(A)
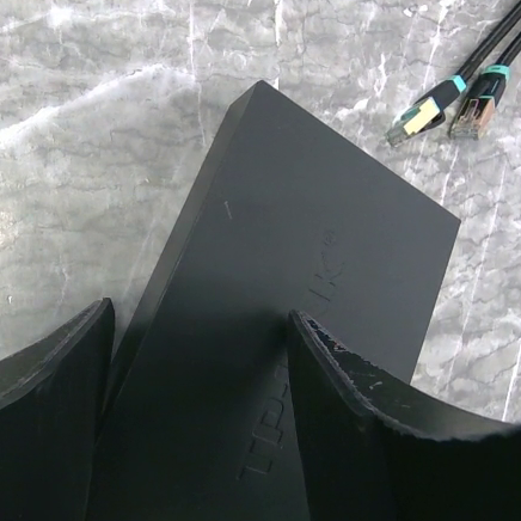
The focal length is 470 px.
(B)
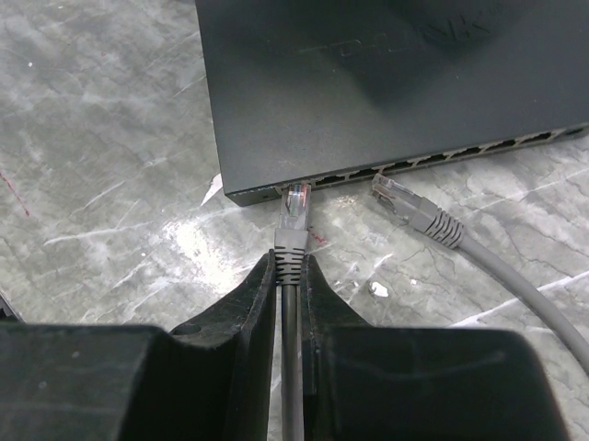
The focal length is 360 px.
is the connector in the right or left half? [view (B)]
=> right
